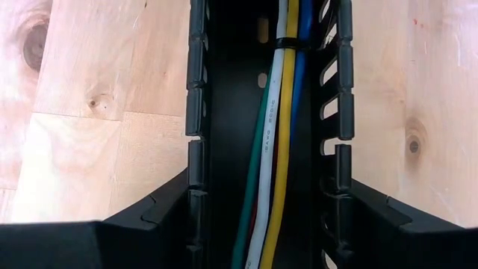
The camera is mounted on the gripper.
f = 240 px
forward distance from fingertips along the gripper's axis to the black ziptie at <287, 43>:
14 millimetres
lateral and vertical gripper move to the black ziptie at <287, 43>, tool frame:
right by 10 millimetres; up by 58 millimetres
